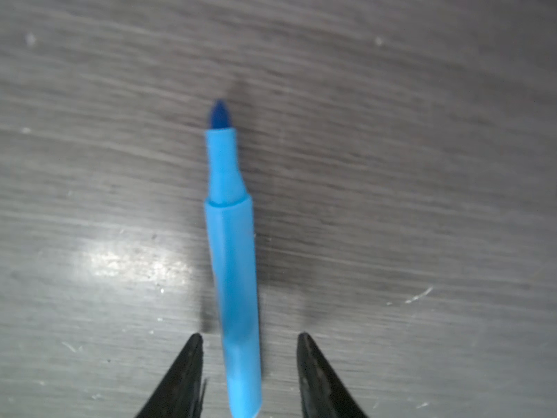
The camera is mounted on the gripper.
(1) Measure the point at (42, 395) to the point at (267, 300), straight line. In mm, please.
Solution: Approximately 122 mm
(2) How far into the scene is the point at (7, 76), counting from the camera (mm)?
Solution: Approximately 60 mm
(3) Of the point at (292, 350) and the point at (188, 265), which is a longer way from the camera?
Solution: The point at (292, 350)
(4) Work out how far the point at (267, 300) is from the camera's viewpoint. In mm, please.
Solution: Approximately 97 mm
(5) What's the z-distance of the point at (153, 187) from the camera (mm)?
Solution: Approximately 76 mm
